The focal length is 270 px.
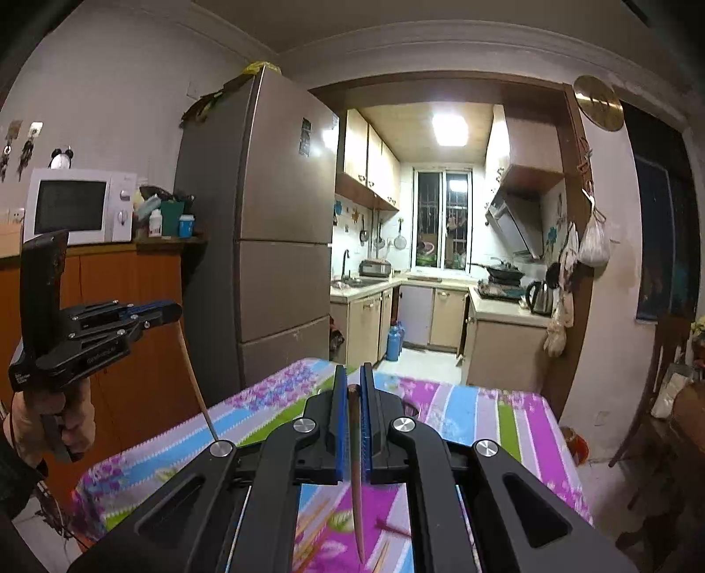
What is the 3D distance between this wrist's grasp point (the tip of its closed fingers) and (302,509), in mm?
316

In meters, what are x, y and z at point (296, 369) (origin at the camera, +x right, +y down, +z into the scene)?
(-0.165, 0.211, 0.801)

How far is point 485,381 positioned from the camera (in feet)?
4.77

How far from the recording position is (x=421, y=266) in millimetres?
3494

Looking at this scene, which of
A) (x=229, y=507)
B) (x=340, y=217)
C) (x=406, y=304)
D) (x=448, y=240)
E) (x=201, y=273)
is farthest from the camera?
(x=448, y=240)

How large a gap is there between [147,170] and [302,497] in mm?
1378

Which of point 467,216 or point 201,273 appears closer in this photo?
point 201,273

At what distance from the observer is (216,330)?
93.9 centimetres

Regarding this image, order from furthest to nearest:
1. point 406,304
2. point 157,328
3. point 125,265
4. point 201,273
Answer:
point 406,304, point 201,273, point 157,328, point 125,265

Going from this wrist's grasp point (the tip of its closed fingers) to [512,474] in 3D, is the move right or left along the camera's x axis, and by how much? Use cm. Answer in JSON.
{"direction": "right", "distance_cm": 4.3}

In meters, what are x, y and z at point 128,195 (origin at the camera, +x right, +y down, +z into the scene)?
(-0.743, -0.349, 0.628)

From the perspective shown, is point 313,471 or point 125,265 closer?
point 313,471

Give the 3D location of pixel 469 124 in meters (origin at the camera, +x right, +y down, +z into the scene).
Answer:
(1.076, -1.595, 1.916)

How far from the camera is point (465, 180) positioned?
3068 mm

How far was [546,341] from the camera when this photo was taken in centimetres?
117.4

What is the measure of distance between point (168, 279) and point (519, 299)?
2154mm

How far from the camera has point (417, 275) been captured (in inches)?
131.18

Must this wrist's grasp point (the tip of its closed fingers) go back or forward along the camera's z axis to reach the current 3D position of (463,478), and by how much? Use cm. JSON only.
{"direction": "back", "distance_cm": 6.6}

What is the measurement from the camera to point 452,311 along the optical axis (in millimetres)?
2816

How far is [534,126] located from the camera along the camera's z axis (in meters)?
1.10

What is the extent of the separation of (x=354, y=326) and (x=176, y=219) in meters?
1.35

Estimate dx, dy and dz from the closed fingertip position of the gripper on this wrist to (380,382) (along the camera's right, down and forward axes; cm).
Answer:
(8.0, 19.2, 60.2)

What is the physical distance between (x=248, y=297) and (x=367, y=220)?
270.0 cm

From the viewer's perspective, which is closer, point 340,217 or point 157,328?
point 157,328

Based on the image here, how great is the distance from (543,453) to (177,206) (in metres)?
1.26

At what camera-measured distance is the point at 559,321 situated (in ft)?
3.52

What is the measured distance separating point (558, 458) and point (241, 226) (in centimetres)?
103.8
